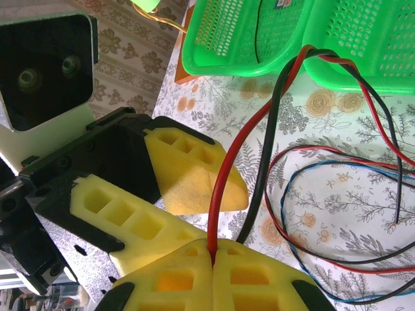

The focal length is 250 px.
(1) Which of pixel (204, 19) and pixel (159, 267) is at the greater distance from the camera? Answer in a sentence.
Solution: Between pixel (204, 19) and pixel (159, 267), the one lying at greater depth is pixel (204, 19).
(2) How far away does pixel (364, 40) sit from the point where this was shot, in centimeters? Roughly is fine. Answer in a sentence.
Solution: In this image, the depth of pixel (364, 40) is roughly 30 cm.
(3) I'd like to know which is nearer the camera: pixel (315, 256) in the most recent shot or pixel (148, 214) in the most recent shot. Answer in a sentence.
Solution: Of pixel (315, 256) in the most recent shot and pixel (148, 214) in the most recent shot, the camera is closer to pixel (148, 214) in the most recent shot.
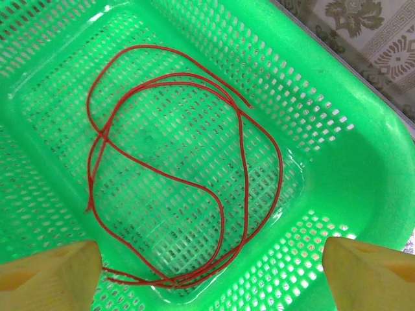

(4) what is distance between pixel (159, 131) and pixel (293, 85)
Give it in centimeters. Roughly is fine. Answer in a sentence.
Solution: Pixel (159, 131) and pixel (293, 85) sit about 14 cm from each other.
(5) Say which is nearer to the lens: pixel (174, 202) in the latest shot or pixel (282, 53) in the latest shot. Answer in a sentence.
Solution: Between pixel (174, 202) in the latest shot and pixel (282, 53) in the latest shot, the one that comes first in depth is pixel (282, 53) in the latest shot.
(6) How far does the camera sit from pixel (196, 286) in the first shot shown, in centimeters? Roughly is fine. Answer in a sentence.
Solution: The distance between the lens and pixel (196, 286) in the first shot shown is 6 cm.
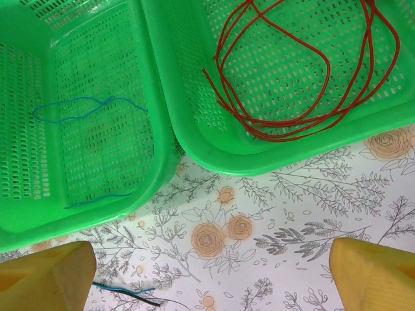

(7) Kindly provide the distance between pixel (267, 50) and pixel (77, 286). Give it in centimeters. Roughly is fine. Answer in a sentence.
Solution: The distance of pixel (267, 50) from pixel (77, 286) is about 30 cm.
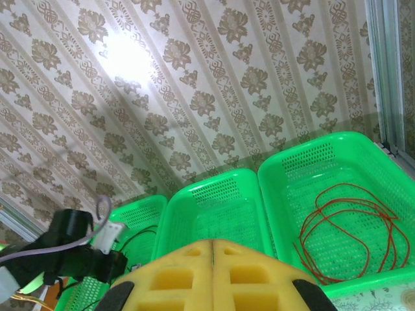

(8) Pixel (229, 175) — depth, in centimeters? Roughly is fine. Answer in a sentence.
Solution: Measured from the camera, pixel (229, 175) is 70 cm away.
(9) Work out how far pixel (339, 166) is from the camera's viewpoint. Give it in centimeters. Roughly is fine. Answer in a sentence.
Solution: In camera coordinates, pixel (339, 166) has a depth of 66 cm.
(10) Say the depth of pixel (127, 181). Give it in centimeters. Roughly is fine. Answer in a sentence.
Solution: The z-distance from the camera to pixel (127, 181) is 80 cm.
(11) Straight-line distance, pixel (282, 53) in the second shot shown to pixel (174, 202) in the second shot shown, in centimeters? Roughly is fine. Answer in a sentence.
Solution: A straight line from pixel (282, 53) in the second shot shown to pixel (174, 202) in the second shot shown would be 16 cm long.
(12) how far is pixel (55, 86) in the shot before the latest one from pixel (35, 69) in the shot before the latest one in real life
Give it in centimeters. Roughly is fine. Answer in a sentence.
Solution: A string stretched from pixel (35, 69) in the shot before the latest one to pixel (55, 86) in the shot before the latest one would measure 4 cm.
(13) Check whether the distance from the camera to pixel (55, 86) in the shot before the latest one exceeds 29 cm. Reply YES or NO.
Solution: YES
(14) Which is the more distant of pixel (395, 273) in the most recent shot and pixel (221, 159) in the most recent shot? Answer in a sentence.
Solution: Comparing pixel (221, 159) in the most recent shot and pixel (395, 273) in the most recent shot, the more distant object is pixel (221, 159) in the most recent shot.
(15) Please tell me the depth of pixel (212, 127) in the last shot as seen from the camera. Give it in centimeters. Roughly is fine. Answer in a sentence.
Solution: Looking through the camera, pixel (212, 127) in the last shot is about 69 cm away.
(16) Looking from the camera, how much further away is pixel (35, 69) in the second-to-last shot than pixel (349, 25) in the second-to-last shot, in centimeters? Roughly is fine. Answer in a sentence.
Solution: How much farther pixel (35, 69) in the second-to-last shot is than pixel (349, 25) in the second-to-last shot from the camera: 13 cm.
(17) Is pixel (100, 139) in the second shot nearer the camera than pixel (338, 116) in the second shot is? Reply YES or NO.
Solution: NO
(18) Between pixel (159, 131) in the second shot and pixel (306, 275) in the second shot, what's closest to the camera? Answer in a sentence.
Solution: Of pixel (159, 131) in the second shot and pixel (306, 275) in the second shot, the shallower in depth is pixel (306, 275) in the second shot.
